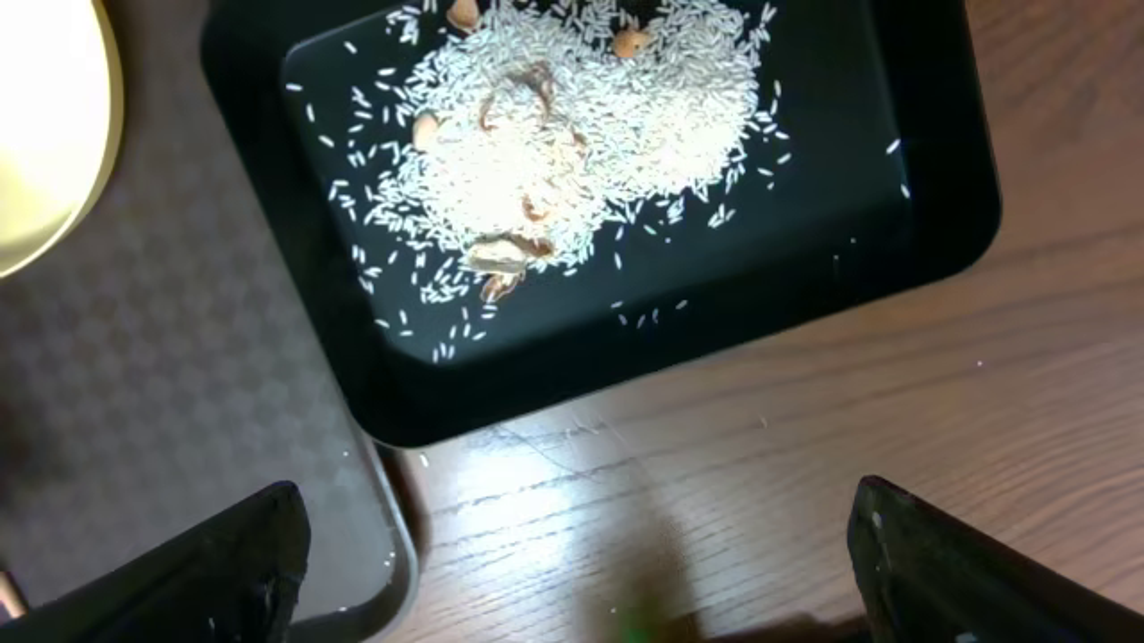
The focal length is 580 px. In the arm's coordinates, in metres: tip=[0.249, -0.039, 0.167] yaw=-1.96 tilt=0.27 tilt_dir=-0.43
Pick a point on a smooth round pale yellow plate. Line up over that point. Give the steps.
Smooth round pale yellow plate: at (61, 72)
Where the gripper would land: (564, 334)
Offset right in the image ≈ -0.214 m
Offset up in the image ≈ 0.113 m
Image right, in the arm's axes = (cos(yaw), sin(yaw)) = (cos(-1.96), sin(-1.96)) = (-0.379, -0.925)
Image up, in the arm's axes = (-sin(yaw), cos(yaw)) = (0.925, -0.379)
Move = offset right * image right + offset up * image up = -0.214 * (-0.379, -0.925) + 0.113 * (0.925, -0.379) = (0.186, 0.155) m
Goal = tip + move = (0.249, -0.039) + (0.186, 0.155) = (0.435, 0.116) m
Distance to move = sqrt(0.186^2 + 0.155^2) = 0.242 m
Lined up before the move (within 0.02 m)? 0.242 >= 0.02, so no
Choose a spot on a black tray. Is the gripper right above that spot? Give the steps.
Black tray: at (832, 243)
Where the gripper would land: (564, 334)
Offset right in the image ≈ 0.121 m
Offset up in the image ≈ 0.043 m
Image right, in the arm's axes = (cos(yaw), sin(yaw)) = (cos(-1.96), sin(-1.96)) = (-0.379, -0.925)
Image up, in the arm's axes = (-sin(yaw), cos(yaw)) = (0.925, -0.379)
Move = offset right * image right + offset up * image up = 0.121 * (-0.379, -0.925) + 0.043 * (0.925, -0.379) = (-0.006, -0.128) m
Goal = tip + move = (0.249, -0.039) + (-0.006, -0.128) = (0.243, -0.167) m
Distance to move = sqrt((-0.006)^2 + (-0.128)^2) = 0.128 m
Lined up (within 0.02 m)? 0.128 >= 0.02, so no
